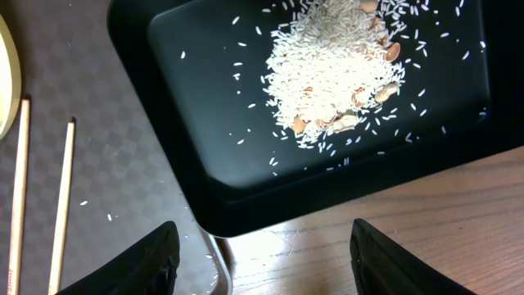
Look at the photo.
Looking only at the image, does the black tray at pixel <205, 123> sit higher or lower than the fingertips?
higher
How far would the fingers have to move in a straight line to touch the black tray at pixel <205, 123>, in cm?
14.6cm
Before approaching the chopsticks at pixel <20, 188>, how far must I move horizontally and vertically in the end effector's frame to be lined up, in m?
left by 0.215m; down by 0.061m
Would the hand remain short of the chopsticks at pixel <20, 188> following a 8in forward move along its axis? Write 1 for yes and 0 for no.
0
